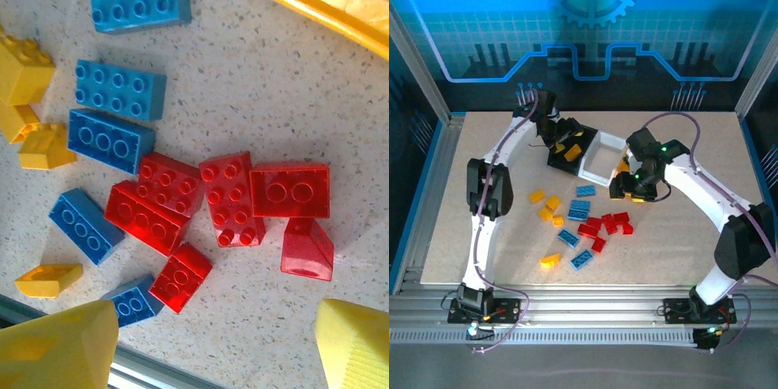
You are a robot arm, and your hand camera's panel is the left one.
Query: What is the lateral distance, with direction, from the gripper tips to the yellow bin near 372,33?
Result: 7.3 cm to the right
Query: What's the remaining forward stroke to the blue bricks near 117,89?
Result: around 16.2 cm
Query: Is the yellow bin near 372,33 higher or lower than the gripper's aim point in the wrist camera, and by what distance?
Result: 7.6 cm up
Query: Report the blue bricks near 117,89's offset above or below the gripper's aim line in the end effector's frame.
Result: 4.2 cm up
Query: Looking at the gripper, is the red bricks near 230,199 off to its left or its right?
Result: right
Query: Robot self-check: advance 20 cm in gripper direction; still short of the red bricks near 230,199? (Y/N)
Result: N
Query: In the approach direction, what's the distance between the fingertips and the yellow bin near 372,33?
Result: around 9.6 cm
Query: How far across, left or right, is the blue bricks near 117,89 from the jaws?
Result: 6.8 cm to the left
